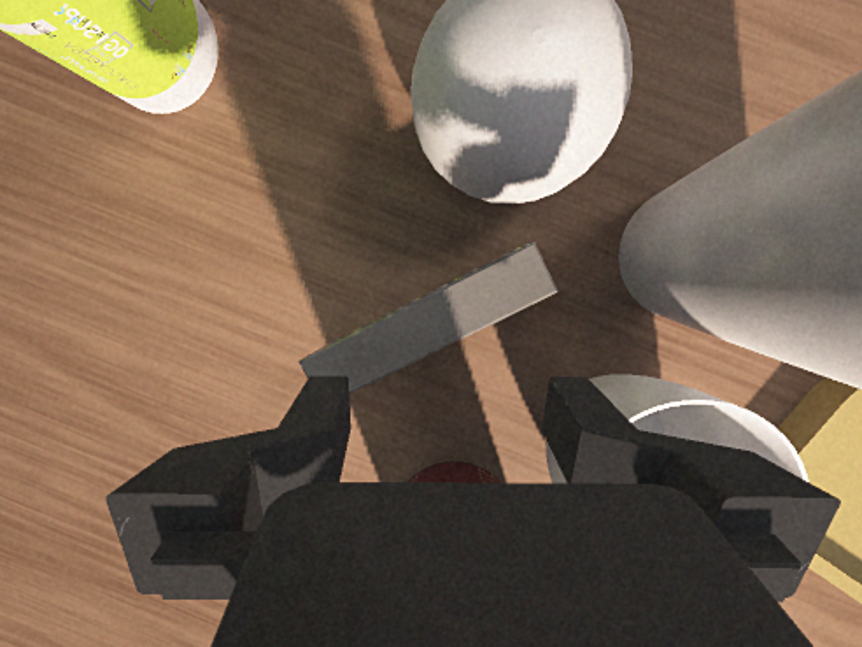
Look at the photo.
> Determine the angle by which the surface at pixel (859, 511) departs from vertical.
90°.
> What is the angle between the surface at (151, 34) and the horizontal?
90°.
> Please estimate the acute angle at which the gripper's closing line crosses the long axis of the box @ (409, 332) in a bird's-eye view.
27°.
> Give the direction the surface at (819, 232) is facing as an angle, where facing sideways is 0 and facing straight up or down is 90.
4°.
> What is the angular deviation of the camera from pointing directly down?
6°.
